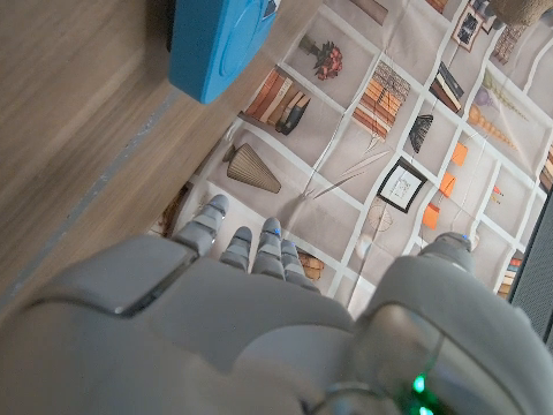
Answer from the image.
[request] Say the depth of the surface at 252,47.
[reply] 268 mm
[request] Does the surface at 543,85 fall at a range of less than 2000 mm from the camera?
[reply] Yes
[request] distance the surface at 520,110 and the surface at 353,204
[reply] 628 mm
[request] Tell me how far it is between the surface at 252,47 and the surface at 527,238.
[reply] 916 mm
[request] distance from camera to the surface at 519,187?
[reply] 712 mm
